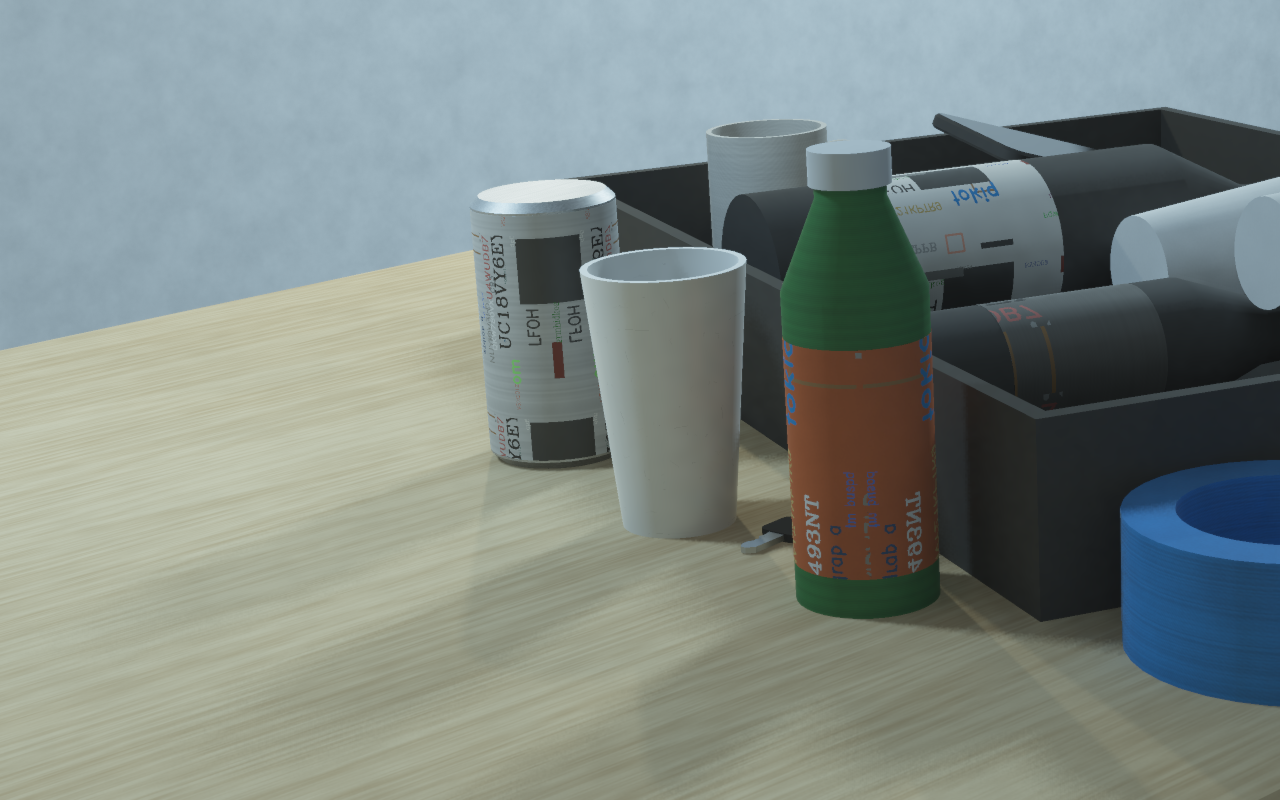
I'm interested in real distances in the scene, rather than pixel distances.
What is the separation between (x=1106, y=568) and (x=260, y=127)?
262.1 centimetres

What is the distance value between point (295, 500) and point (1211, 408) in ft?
1.353

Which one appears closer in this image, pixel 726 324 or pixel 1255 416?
pixel 1255 416

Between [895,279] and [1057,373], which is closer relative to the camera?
[895,279]

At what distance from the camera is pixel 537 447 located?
3.430 ft

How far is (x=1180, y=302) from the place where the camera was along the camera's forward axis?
1037 millimetres

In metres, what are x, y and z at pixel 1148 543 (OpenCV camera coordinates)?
(0.166, 0.047, 0.760)

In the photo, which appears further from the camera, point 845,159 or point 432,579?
point 432,579

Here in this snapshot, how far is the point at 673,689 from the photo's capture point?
0.788m

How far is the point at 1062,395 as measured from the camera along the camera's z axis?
101.7cm

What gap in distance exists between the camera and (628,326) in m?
0.916

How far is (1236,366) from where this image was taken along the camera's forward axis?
3.443 feet

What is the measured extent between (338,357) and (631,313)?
16.12 inches

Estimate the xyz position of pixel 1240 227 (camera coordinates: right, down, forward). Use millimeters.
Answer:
(272, -78, 1053)

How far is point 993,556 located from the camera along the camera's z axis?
856 millimetres

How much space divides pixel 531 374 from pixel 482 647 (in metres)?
0.222

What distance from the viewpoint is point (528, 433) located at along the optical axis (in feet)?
3.429
